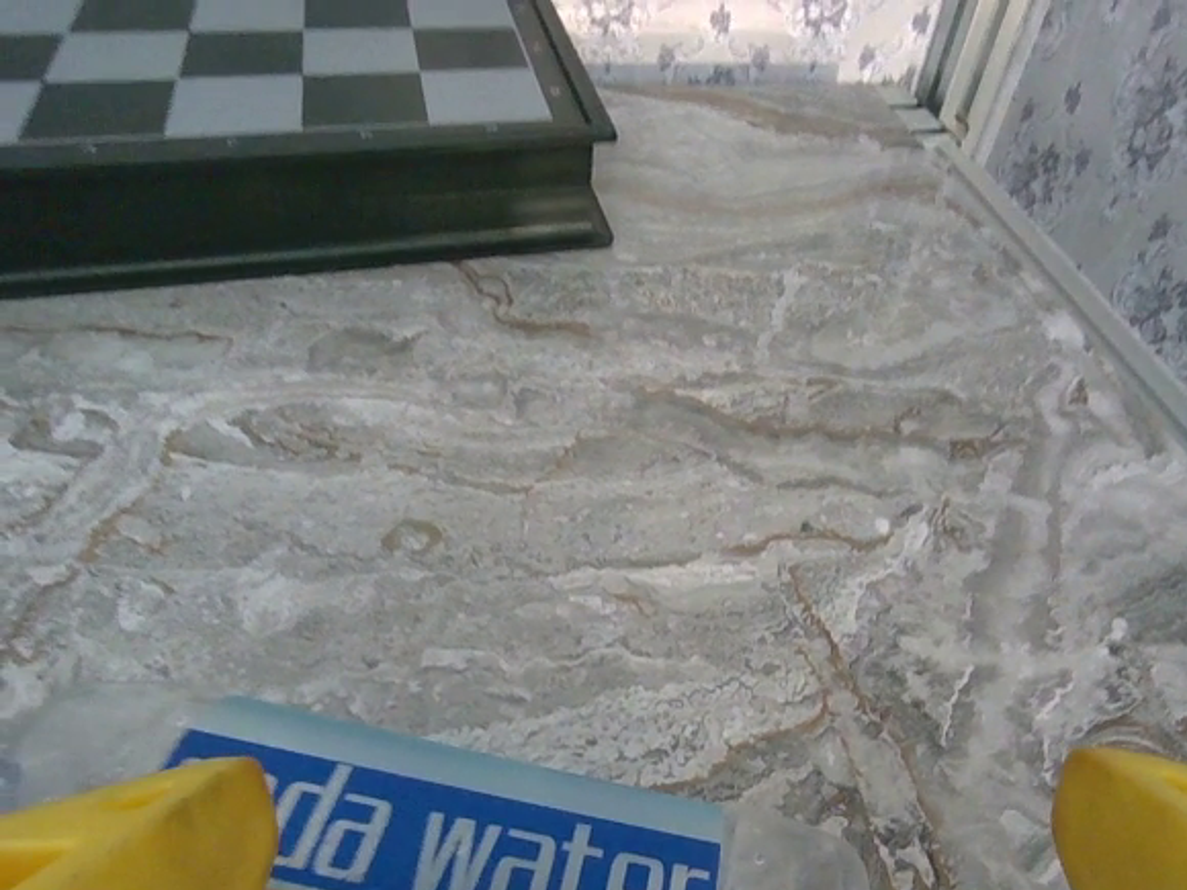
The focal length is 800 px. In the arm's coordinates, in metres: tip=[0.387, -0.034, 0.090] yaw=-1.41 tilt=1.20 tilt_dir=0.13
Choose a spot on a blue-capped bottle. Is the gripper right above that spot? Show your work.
Blue-capped bottle: pixel (434, 860)
Spot straight below the gripper: (659, 839)
Error right in the picture ≈ -0.028 m
Error up in the picture ≈ -0.004 m
Picture right, in the arm's axes = (cos(yaw), sin(yaw)) = (cos(-1.41), sin(-1.41)) = (0.160, -0.987)
Picture up, in the arm's axes = (-sin(yaw), cos(yaw)) = (0.987, 0.160)
Move = error right * picture right + error up * picture up = -0.028 * (0.160, -0.987) + (-0.004) * (0.987, 0.160) = (-0.008, 0.027) m
New position = tip + move = (0.387, -0.034) + (-0.008, 0.027) = (0.379, -0.007) m
Distance to move = sqrt((-0.008)^2 + 0.027^2) = 0.028 m
Lined up (within 0.02 m)? 0.028 >= 0.02, so no
